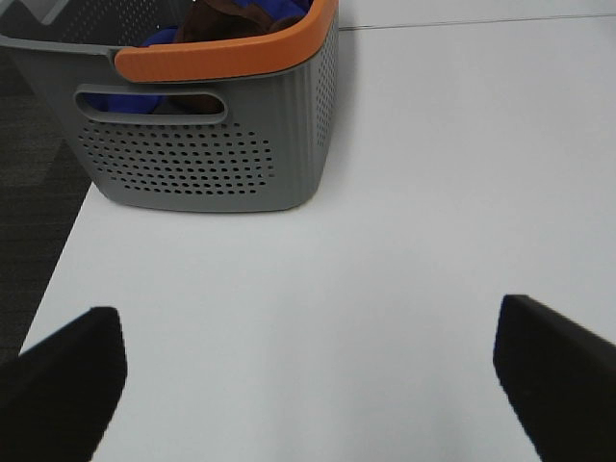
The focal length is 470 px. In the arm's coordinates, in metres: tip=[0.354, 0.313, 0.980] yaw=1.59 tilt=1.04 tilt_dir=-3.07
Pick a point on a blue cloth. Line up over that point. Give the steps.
Blue cloth: at (106, 103)
Going straight down, the gripper lands: below the picture
Error right in the picture ≈ -0.213 m
Error up in the picture ≈ 0.334 m
Picture right, in the arm's axes = (cos(yaw), sin(yaw)) = (cos(1.59), sin(1.59)) = (-0.019, 1.000)
Picture up, in the arm's axes = (-sin(yaw), cos(yaw)) = (-1.000, -0.019)
Move = error right × picture right + error up × picture up = -0.213 × (-0.019, 1.000) + 0.334 × (-1.000, -0.019) = (-0.330, -0.219) m
Target = tip + move = (0.354, 0.313) + (-0.330, -0.219) = (0.024, 0.094) m
Distance to move = √((-0.330)² + (-0.219)²) = 0.396 m
Already lined up (within 0.02 m)? 0.396 ≥ 0.02, so no
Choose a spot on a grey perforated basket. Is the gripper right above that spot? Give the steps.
Grey perforated basket: at (251, 158)
Going straight down, the gripper lands: below the picture
Error right in the picture ≈ -0.059 m
Error up in the picture ≈ 0.244 m
Picture right, in the arm's axes = (cos(yaw), sin(yaw)) = (cos(1.59), sin(1.59)) = (-0.019, 1.000)
Picture up, in the arm's axes = (-sin(yaw), cos(yaw)) = (-1.000, -0.019)
Move = error right × picture right + error up × picture up = -0.059 × (-0.019, 1.000) + 0.244 × (-1.000, -0.019) = (-0.243, -0.064) m
Target = tip + move = (0.354, 0.313) + (-0.243, -0.064) = (0.111, 0.249) m
Distance to move = √((-0.243)² + (-0.064)²) = 0.251 m
Lined up (within 0.02 m)? 0.251 ≥ 0.02, so no
